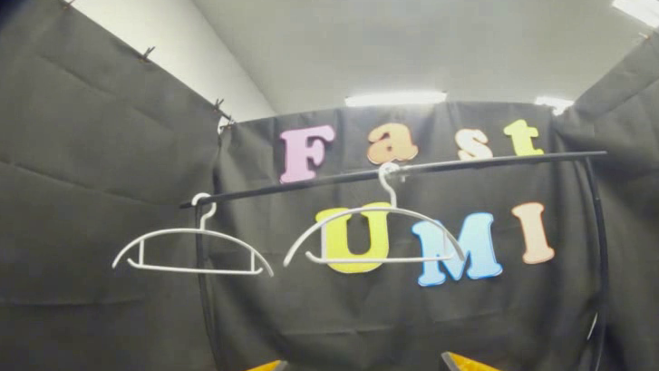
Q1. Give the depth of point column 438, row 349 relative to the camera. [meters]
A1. Approximately 0.824 m.

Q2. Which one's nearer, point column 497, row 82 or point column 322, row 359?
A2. Point column 322, row 359 is nearer the lens.

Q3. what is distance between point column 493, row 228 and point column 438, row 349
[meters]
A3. About 0.572 m.

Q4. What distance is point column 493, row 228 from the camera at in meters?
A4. It's about 0.987 m away.

